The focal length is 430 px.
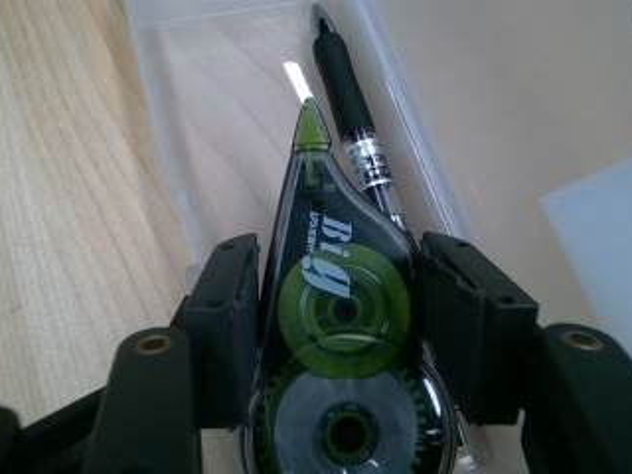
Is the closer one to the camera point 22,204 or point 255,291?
point 255,291

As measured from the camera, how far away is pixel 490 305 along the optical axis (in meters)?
0.07

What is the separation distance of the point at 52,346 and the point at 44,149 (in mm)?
61

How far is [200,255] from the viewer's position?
127 mm

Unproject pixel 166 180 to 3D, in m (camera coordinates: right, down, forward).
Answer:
(-0.047, -0.018, 0.133)

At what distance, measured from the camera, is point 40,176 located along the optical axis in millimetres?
127

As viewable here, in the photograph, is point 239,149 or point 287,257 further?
point 239,149

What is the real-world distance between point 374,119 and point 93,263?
0.10 metres

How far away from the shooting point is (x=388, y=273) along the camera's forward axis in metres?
0.09

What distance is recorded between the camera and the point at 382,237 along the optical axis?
0.290 ft

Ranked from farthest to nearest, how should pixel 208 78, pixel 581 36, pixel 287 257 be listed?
pixel 581 36 > pixel 208 78 > pixel 287 257

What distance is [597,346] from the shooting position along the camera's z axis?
0.211 ft

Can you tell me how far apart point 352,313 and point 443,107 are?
0.334ft

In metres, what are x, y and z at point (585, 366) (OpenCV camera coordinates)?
(0.037, 0.018, 0.060)

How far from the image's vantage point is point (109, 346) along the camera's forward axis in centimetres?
11.6

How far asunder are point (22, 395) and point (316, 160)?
0.321 feet

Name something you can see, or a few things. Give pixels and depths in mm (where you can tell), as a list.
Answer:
- black pen (350, 99): 135 mm
- clear plastic case (166, 149)

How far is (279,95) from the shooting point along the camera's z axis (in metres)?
0.15
